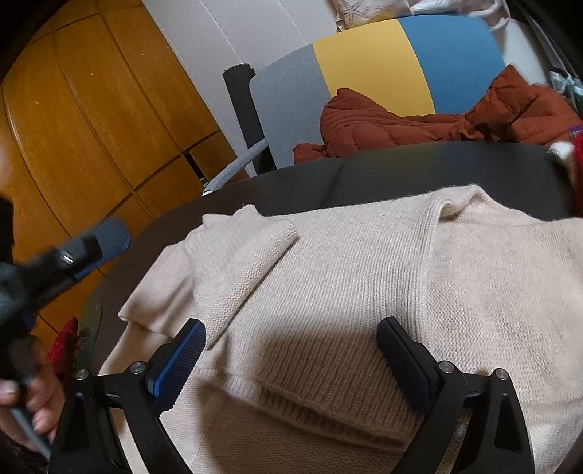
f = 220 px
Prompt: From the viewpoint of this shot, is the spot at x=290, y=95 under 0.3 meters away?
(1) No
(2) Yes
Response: 1

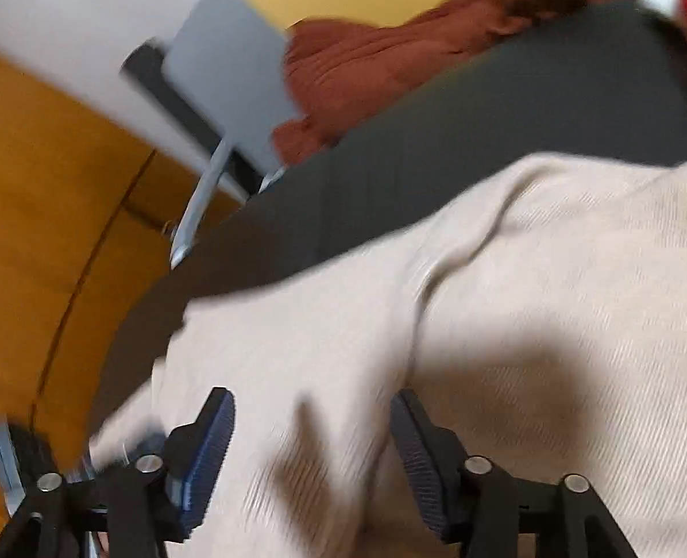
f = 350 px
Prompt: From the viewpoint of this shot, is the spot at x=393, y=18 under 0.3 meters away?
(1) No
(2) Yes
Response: 1

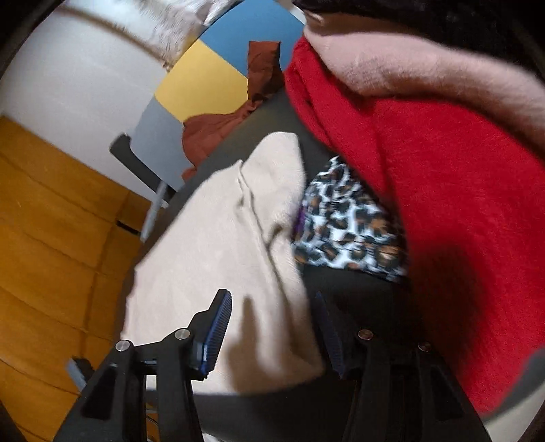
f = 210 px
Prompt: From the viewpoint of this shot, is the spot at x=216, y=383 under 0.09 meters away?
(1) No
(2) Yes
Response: 1

